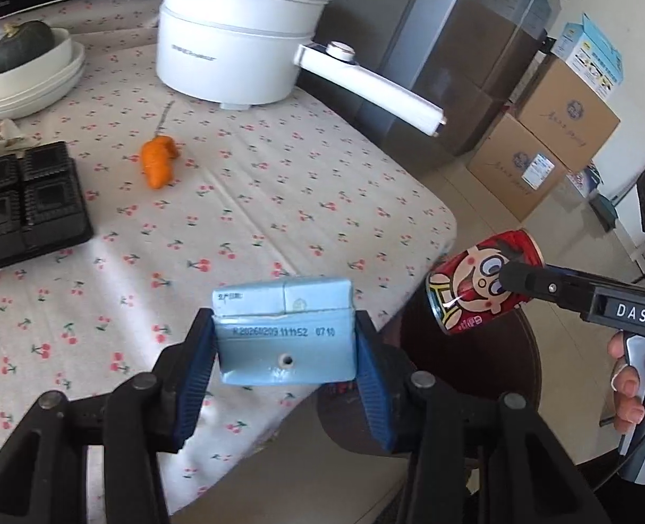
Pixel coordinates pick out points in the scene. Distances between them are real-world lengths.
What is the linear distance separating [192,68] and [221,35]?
2.40 inches

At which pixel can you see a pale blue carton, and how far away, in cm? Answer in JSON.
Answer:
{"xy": [283, 334], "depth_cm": 10.7}

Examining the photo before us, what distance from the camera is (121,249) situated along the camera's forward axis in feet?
0.736

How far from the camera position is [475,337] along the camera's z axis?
18.42 inches

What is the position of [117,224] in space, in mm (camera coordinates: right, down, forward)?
(-172, -29, 235)

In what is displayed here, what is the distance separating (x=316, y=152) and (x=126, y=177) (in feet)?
0.751

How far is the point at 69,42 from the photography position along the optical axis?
251 mm

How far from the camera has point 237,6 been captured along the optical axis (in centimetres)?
26.6

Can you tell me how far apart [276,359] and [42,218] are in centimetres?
21.1

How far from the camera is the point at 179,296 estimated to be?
224mm

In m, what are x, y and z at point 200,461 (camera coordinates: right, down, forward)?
(-0.080, 0.144, 0.188)

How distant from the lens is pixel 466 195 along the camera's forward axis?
1.053 metres

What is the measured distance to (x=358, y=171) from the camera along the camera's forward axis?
0.397m

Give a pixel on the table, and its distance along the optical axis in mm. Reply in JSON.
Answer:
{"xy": [242, 199], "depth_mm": 303}

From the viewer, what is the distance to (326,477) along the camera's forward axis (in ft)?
1.536

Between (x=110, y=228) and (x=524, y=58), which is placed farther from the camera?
(x=524, y=58)

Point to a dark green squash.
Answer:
(22, 46)

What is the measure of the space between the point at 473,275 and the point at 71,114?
0.455 m

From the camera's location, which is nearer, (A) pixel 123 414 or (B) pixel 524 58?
(A) pixel 123 414

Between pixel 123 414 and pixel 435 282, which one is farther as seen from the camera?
pixel 435 282
